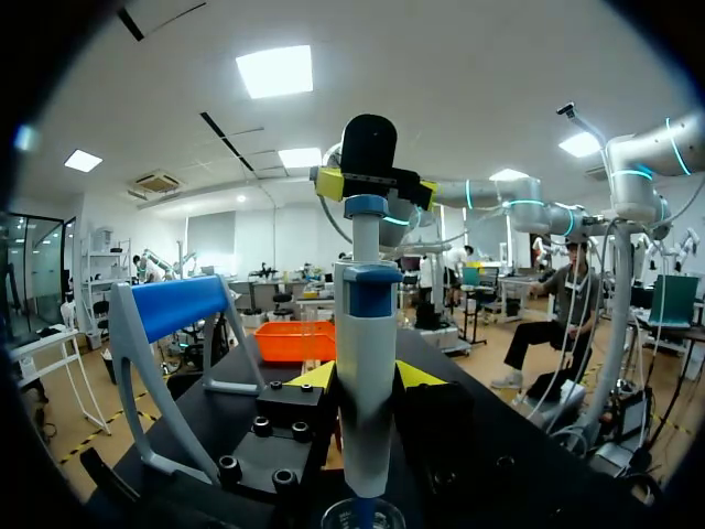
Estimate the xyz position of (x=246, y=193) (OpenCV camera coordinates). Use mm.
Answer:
(-2306, -1621, 3972)

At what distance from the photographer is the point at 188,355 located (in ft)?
3.988

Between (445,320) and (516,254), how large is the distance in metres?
4.627

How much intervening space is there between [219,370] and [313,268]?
3937 mm

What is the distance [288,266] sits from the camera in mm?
5030

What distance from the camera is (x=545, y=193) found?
417.6 centimetres

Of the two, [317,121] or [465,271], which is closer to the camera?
[317,121]

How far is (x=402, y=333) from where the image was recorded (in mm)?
912

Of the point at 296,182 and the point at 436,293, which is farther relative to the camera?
the point at 296,182

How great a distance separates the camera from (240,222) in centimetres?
489.5

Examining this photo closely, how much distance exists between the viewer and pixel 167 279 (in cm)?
204.3

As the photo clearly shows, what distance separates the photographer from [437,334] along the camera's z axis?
7.587ft

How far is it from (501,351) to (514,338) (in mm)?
933

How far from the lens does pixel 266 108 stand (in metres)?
1.745

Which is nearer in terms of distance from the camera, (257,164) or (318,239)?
(257,164)

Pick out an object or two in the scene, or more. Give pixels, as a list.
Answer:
- pipette (366,365)

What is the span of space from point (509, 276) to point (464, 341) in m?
2.565

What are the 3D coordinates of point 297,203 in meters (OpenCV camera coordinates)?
(-1.513, -1.671, 5.050)
